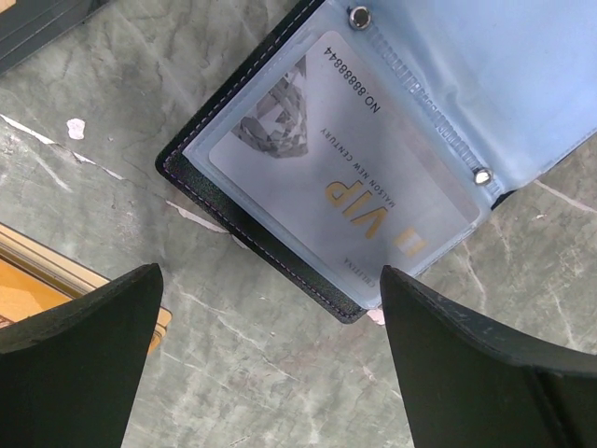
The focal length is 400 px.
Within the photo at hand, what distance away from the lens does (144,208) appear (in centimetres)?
14.5

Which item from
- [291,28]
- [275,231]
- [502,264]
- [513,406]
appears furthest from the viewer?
[502,264]

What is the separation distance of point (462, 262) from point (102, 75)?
153mm

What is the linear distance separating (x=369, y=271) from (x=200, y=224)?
0.220 ft

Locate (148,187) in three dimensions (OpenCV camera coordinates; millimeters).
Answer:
(-53, -13, 142)

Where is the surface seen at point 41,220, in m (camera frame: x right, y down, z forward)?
(-0.094, -0.001, 0.143)

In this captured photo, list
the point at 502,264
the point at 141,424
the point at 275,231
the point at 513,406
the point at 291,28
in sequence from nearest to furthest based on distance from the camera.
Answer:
the point at 513,406, the point at 291,28, the point at 275,231, the point at 502,264, the point at 141,424

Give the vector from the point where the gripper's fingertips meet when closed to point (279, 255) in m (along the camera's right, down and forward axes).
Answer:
(0.003, -0.007, 0.002)

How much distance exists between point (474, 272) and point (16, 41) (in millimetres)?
183

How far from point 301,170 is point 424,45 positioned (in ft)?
0.18

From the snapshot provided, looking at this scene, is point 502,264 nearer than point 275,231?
No

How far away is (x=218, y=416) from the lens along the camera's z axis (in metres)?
0.20

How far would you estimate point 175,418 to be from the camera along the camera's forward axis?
0.20m

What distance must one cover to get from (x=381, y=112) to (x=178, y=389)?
5.99 inches

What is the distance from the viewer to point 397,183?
0.14 metres

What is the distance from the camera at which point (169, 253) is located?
154 mm

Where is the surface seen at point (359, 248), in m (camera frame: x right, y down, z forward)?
(0.022, 0.009, 0.150)

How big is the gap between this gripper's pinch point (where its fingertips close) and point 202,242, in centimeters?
2.9

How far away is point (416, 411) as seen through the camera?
0.363 ft

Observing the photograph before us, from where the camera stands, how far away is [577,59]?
130 mm

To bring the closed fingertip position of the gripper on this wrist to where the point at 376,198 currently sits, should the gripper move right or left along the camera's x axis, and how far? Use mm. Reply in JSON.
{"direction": "right", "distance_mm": 38}

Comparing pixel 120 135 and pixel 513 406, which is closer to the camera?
pixel 513 406

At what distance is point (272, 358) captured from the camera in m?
0.18

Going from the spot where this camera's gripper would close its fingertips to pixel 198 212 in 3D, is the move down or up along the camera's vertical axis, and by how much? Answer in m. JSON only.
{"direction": "up", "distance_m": 0.023}

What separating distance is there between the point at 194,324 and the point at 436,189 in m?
0.11

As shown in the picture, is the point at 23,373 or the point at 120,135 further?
the point at 120,135

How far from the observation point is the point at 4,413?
0.07 metres
